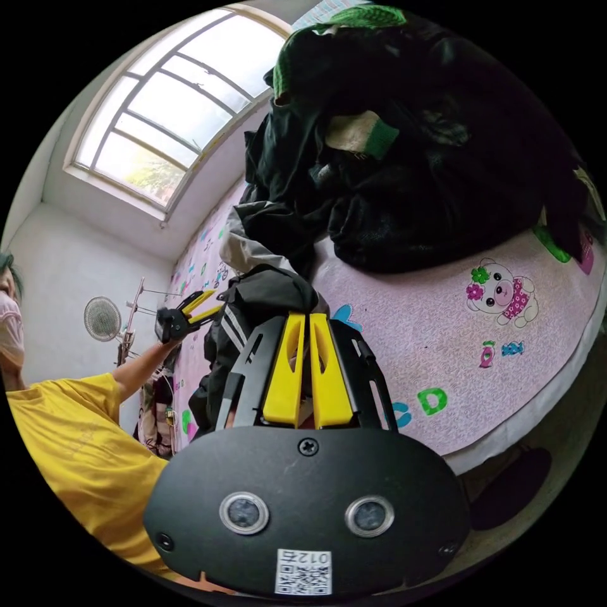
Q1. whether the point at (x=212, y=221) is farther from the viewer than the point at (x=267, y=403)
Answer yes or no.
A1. Yes

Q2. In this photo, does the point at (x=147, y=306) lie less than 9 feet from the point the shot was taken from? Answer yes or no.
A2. Yes

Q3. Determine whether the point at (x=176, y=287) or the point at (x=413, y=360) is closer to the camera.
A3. The point at (x=413, y=360)

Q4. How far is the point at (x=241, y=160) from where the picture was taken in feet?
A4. Approx. 4.5 feet

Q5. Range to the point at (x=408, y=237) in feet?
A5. Approx. 0.9 feet

